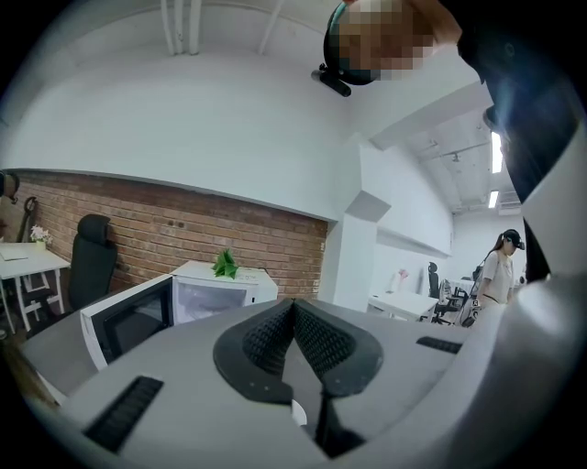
Prompt: Can you tell if the brick wall at column 266, row 243 is more than 1.6m away from the camera?
[A] No
[B] Yes
Response: A

Prompt: Can you tell if the spot at pixel column 184, row 300 is more than 1m away from the camera?
[A] Yes
[B] No
Response: B

Prompt: Can you tell if the spot at pixel column 254, row 111 is more than 0.4m away from the camera?
[A] No
[B] Yes
Response: B

Prompt: Can you tell if the spot at pixel column 219, row 182 is more than 1m away from the camera?
[A] Yes
[B] No
Response: B

